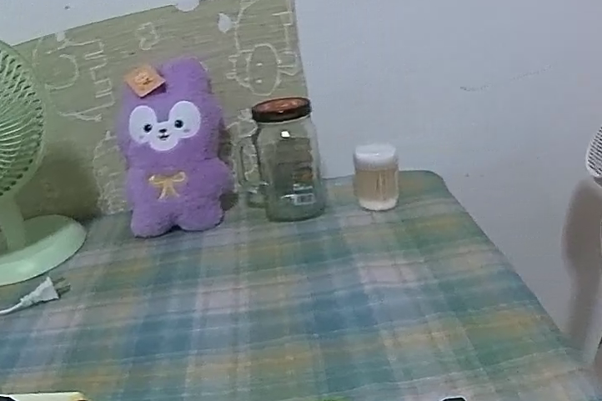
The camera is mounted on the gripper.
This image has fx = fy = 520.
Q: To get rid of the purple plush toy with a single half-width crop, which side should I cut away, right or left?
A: Left
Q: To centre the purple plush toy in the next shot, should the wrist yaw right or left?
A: Left
